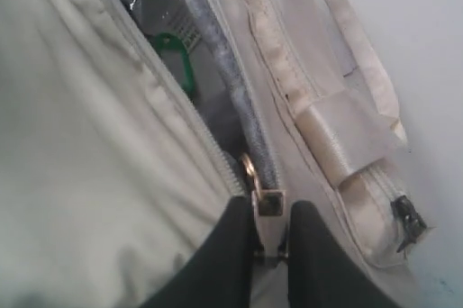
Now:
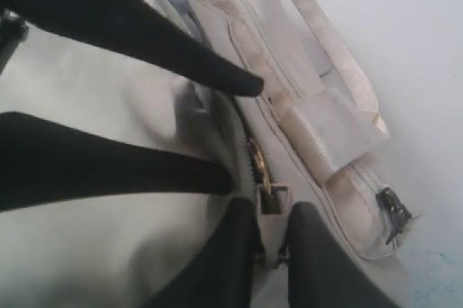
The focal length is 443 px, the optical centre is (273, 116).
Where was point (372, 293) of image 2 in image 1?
on the gripper
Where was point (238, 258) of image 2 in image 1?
on the gripper
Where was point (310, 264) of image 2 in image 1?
on the gripper
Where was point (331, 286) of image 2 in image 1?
on the gripper
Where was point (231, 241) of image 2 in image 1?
on the gripper
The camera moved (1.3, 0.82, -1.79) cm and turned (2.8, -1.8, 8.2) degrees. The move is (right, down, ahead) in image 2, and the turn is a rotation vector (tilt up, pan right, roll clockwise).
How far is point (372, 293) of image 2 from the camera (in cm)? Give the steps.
In image 1: it moves with the camera, so can't triangulate
Estimated depth ≈ 7.7 cm
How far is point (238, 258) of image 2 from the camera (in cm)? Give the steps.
In image 1: it moves with the camera, so can't triangulate
Estimated depth ≈ 8.6 cm
